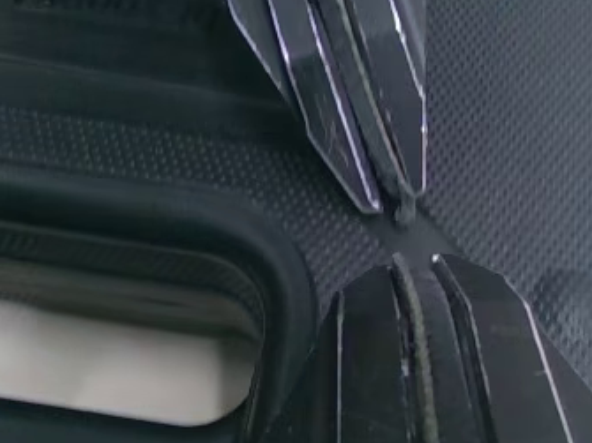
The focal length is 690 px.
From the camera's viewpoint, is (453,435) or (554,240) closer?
(453,435)

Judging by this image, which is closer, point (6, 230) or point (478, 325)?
point (478, 325)

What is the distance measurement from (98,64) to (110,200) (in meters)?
0.029

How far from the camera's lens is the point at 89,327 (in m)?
0.162

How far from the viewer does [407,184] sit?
112 millimetres

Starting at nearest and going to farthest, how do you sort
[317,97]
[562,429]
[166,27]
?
[562,429] < [317,97] < [166,27]

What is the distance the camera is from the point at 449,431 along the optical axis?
0.199ft

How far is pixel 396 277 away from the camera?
0.267 feet

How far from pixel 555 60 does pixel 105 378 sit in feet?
0.380

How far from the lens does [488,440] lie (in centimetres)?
5.9

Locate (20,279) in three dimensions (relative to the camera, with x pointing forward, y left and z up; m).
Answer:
(0.140, 0.053, -0.011)

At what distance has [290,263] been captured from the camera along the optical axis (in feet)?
0.362

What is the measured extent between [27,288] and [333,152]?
7.2cm

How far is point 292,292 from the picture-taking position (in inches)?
4.28

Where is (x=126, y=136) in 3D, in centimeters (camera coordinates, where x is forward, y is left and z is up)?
(12.3, 2.9, 1.5)

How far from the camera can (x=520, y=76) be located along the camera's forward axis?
5.17 inches

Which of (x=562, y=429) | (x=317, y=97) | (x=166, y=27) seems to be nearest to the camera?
(x=562, y=429)

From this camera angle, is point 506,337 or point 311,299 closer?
point 506,337

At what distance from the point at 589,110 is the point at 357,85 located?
50 mm

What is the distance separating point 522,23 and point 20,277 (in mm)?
111

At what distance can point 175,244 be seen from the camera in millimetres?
120

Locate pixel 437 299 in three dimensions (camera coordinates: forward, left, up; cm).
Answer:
(7.5, -1.6, -0.8)
